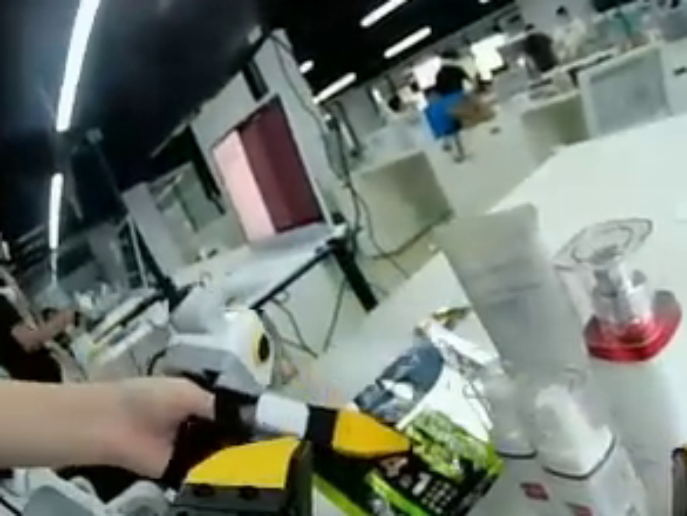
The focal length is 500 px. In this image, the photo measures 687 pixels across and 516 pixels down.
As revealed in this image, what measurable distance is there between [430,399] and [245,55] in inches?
21.30

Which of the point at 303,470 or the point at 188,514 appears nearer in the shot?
the point at 188,514

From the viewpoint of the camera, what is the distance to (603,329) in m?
0.184

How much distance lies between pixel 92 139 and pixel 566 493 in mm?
1745

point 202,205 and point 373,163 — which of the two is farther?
point 202,205

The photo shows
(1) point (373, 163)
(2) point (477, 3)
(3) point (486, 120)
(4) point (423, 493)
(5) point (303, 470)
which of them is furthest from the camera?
(2) point (477, 3)

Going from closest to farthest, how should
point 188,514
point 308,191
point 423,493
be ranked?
point 188,514, point 423,493, point 308,191

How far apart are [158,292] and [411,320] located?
1076 millimetres

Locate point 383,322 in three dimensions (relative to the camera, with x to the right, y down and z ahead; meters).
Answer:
(0.057, 0.094, 0.720)

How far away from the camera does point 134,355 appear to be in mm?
1725

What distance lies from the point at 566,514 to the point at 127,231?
1578 millimetres

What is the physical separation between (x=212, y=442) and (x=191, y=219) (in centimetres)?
489.0

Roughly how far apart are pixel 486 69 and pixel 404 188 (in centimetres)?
220.7

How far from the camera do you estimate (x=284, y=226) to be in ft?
2.914

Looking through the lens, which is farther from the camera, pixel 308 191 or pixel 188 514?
pixel 308 191

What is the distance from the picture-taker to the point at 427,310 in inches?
26.38

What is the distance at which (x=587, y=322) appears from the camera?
19.4 cm

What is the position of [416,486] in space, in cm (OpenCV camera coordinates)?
(3.8, 14.5, 28.8)

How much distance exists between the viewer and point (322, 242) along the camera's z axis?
782 mm

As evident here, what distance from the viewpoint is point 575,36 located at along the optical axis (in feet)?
13.956

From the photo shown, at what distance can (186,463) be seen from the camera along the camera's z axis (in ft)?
1.036

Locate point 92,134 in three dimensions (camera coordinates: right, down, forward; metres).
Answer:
(-0.910, -0.393, 1.544)

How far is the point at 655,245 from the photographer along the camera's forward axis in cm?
47.6
